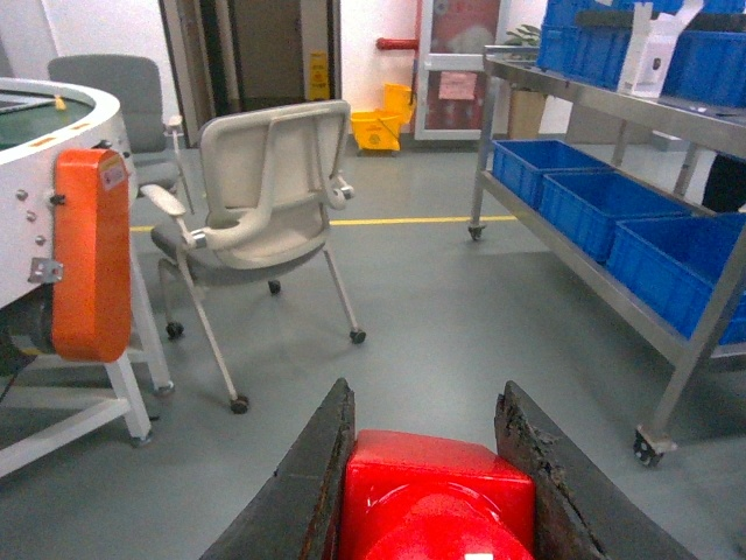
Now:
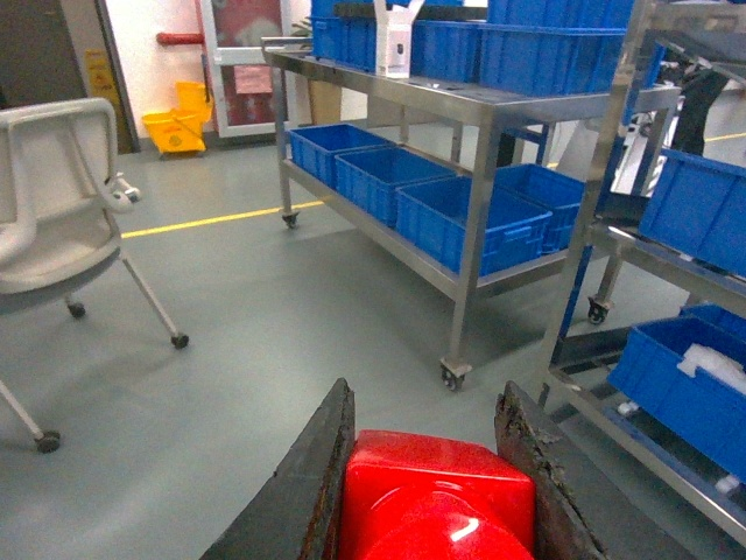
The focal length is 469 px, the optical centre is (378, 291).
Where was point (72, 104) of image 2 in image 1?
[322, 105]
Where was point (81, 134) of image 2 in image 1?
[321, 133]
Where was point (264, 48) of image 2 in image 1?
[485, 56]
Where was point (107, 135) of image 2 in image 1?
[340, 135]
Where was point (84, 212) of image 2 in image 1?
[306, 205]
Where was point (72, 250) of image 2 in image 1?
[290, 237]
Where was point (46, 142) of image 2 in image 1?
[293, 139]
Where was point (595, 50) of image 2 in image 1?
out of view
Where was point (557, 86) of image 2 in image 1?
out of view
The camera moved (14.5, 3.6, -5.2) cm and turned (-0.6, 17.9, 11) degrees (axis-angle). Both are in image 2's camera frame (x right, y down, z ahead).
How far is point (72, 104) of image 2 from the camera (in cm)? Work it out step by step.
Same point in image 1: (322, 105)
Lens distortion: small
With the camera's turn undone = (322, 105) rotated by (0.6, -17.9, -11) degrees = (122, 110)
Shift in x = 122 − 72 = 50 px
Pixels from centre = 122 − 378 = -256 px
Depth = (focal length × move right − pixels from centre × move ahead) ÷ shift = (469 × 14.5 − (-256) × (-5.2)) ÷ 50 = (6800.5 − 1331.2) ÷ 50 = 5469.3 ÷ 50 = 109.4 cm
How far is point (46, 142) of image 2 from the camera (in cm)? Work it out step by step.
Same point in image 1: (293, 139)
Lens distortion: small
With the camera's turn undone = (293, 139) rotated by (0.6, -17.9, -11) degrees = (94, 151)
Shift in x = 94 − 46 = 48 px
Pixels from centre = 94 − 378 = -284 px
Depth = (focal length × move right − pixels from centre × move ahead) ÷ shift = (469 × 14.5 − (-284) × (-5.2)) ÷ 48 = (6800.5 − 1476.8) ÷ 48 = 5323.7 ÷ 48 = 110.9 cm
